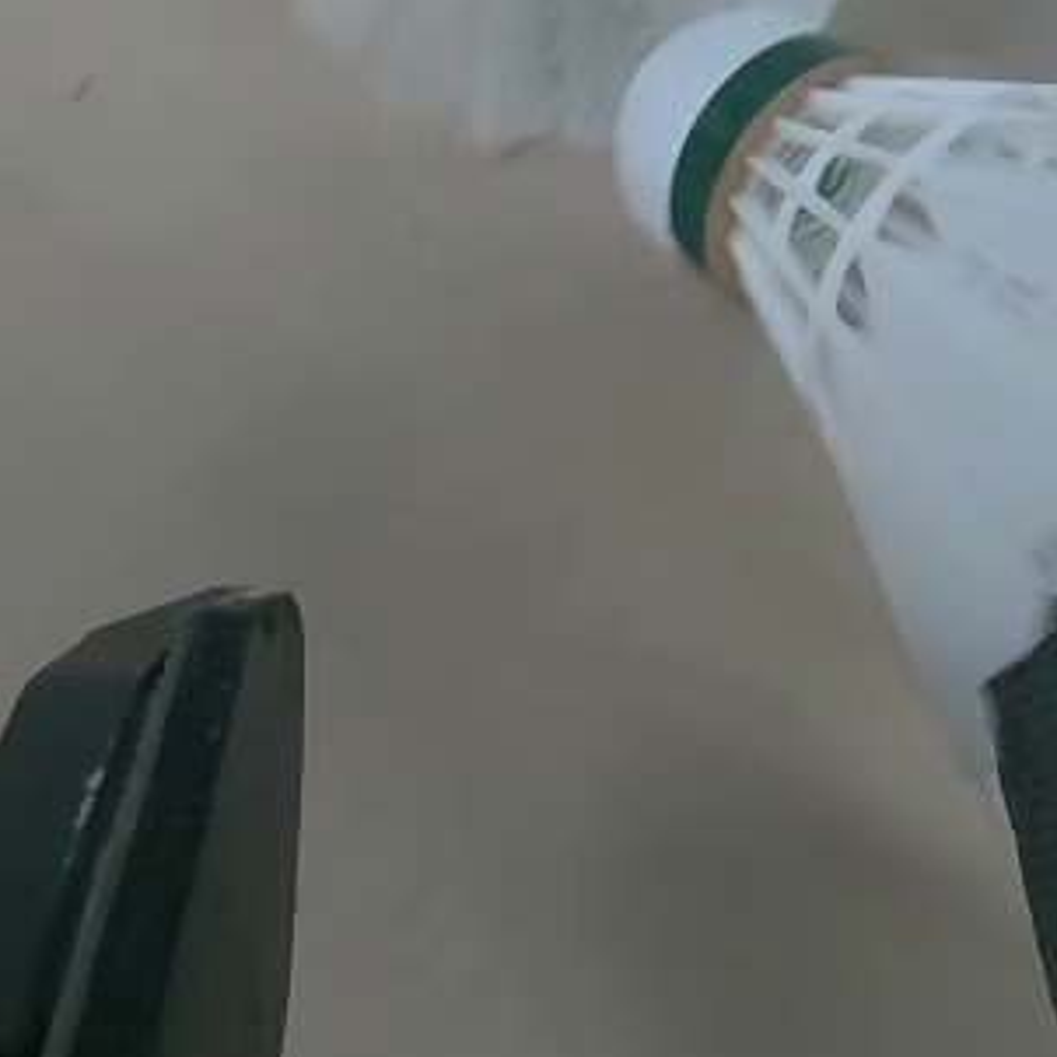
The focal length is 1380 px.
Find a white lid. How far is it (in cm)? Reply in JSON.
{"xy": [705, 54], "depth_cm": 13.0}
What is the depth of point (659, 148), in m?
0.13
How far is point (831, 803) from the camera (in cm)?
9.7
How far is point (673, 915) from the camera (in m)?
0.10
